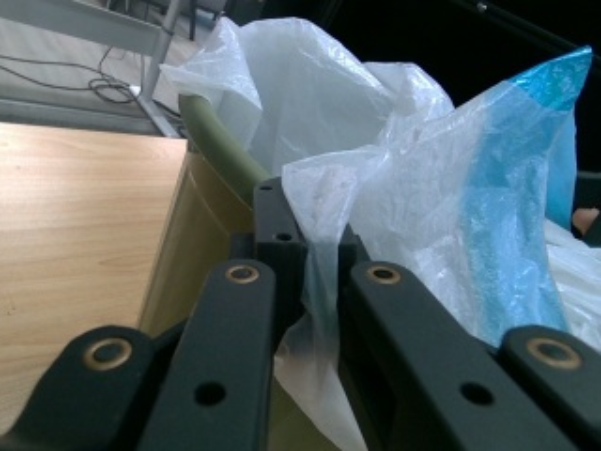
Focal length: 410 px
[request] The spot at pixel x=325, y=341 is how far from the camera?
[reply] 8.6 cm
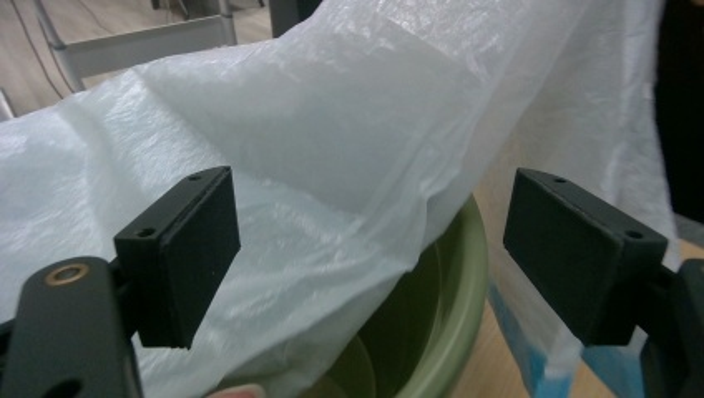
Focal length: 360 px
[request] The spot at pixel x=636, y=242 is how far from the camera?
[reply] 7.0 cm
